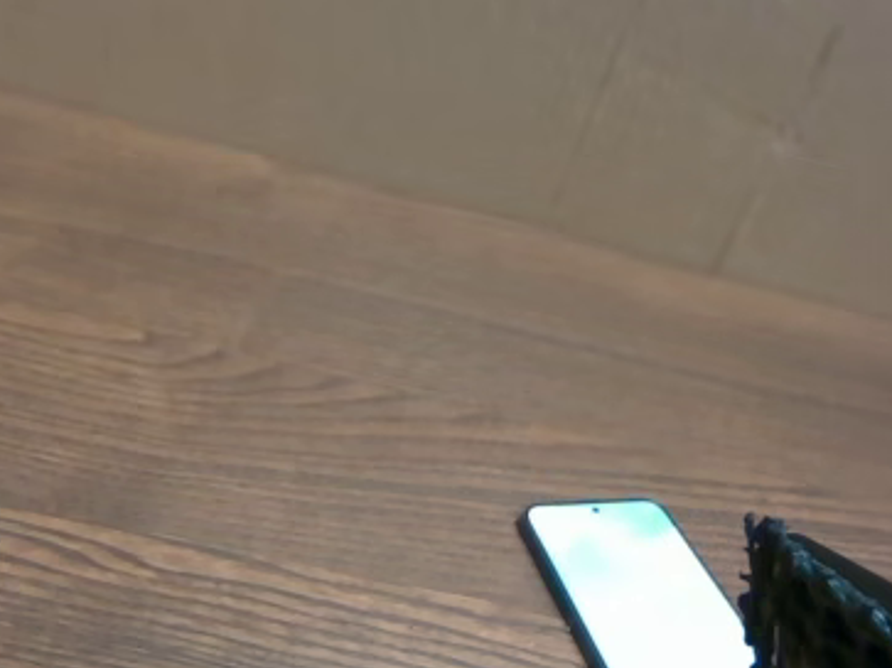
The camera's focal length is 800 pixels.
Please give the horizontal and the vertical move that line up the jaws with the phone located at <645, 605>.
A: 108 mm to the left and 183 mm down
B: 108 mm to the left and 183 mm up
C: 108 mm to the right and 183 mm up
D: 108 mm to the right and 183 mm down

D

How far forward along the tool axis does the phone located at <645, 605> sit relative to the gripper's fingertips?
A: 73 mm
B: 158 mm

B

